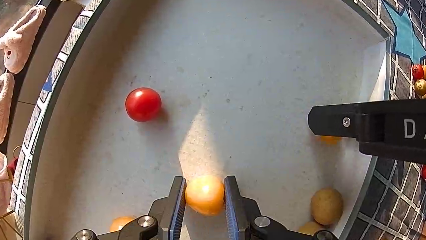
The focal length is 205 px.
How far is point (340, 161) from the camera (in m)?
0.14
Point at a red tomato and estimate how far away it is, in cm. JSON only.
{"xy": [142, 104], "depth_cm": 11.2}
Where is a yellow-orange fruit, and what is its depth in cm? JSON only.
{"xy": [204, 195], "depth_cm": 10.5}
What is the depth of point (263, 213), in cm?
13.3
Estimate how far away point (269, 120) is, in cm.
13.5
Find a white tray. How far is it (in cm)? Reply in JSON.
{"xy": [237, 41], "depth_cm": 13.6}
